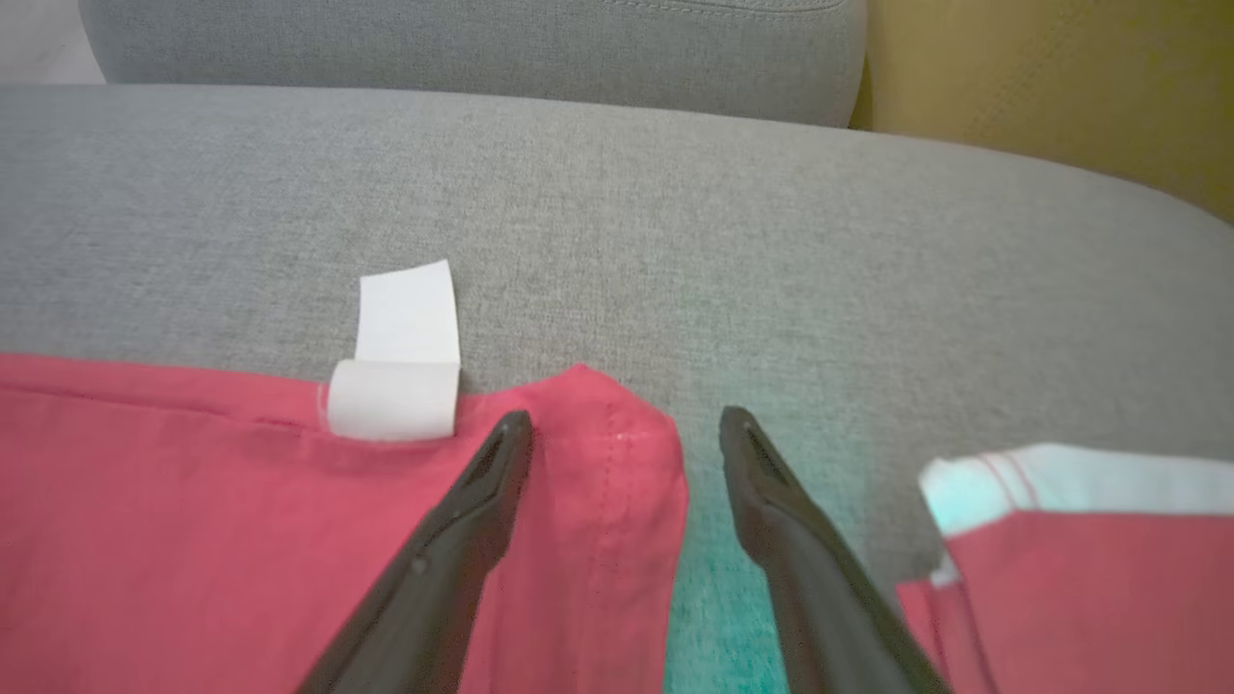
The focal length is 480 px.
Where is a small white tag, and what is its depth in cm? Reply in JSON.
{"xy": [391, 401], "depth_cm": 10.7}
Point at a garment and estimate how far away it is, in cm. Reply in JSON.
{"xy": [207, 523], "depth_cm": 9.8}
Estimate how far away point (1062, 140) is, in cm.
27.5
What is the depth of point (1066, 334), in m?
0.150
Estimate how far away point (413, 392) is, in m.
0.108
